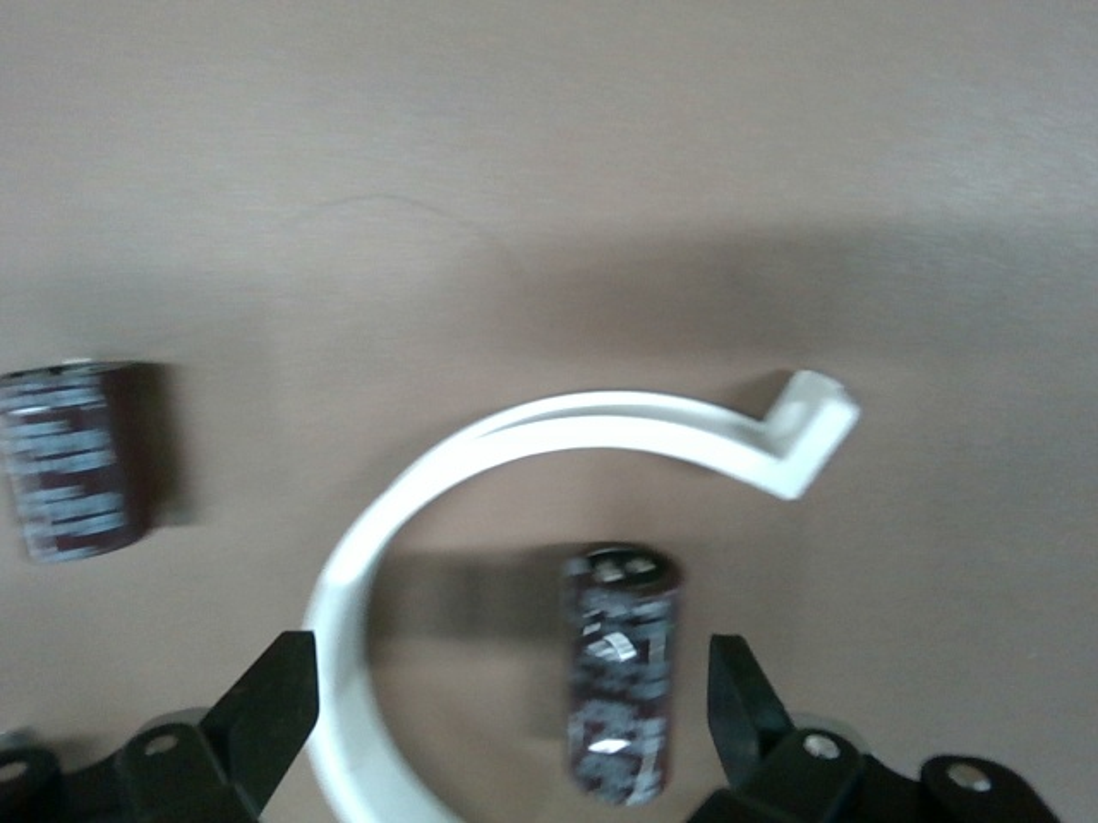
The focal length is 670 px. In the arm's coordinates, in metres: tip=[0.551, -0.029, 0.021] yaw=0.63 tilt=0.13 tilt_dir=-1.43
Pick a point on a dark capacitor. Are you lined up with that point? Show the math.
Dark capacitor: pixel (621, 671)
Spot straight below the gripper: (524, 615)
Gap right in the image: about 0.027 m
Gap up in the image: about 0.000 m
Image right, in the arm's axes = (cos(yaw), sin(yaw)) = (cos(0.63), sin(0.63)) = (0.808, 0.589)
Image up, in the arm's axes = (-sin(yaw), cos(yaw)) = (-0.589, 0.808)
Move = gap right * image right + gap up * image up = 0.027 * (0.808, 0.589) + 0.000 * (-0.589, 0.808) = (0.022, 0.016) m
New position = tip + move = (0.551, -0.029) + (0.022, 0.016) = (0.573, -0.013) m
Length of the move = sqrt(0.022^2 + 0.016^2) = 0.027 m
Lined up (within 0.02 m)? 0.027 >= 0.02, so no
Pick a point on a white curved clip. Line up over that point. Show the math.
White curved clip: pixel (567, 429)
Spot straight below the gripper: (524, 615)
Gap right in the image: about 0.015 m
Gap up in the image: about 0.061 m
Image right, in the arm's axes = (cos(yaw), sin(yaw)) = (cos(0.63), sin(0.63)) = (0.808, 0.589)
Image up, in the arm's axes = (-sin(yaw), cos(yaw)) = (-0.589, 0.808)
Move = gap right * image right + gap up * image up = 0.015 * (0.808, 0.589) + 0.061 * (-0.589, 0.808) = (-0.024, 0.058) m
New position = tip + move = (0.551, -0.029) + (-0.024, 0.058) = (0.527, 0.029) m
Length of the move = sqrt((-0.024)^2 + 0.058^2) = 0.063 m
Already lined up (within 0.02 m)? 0.063 >= 0.02, so no
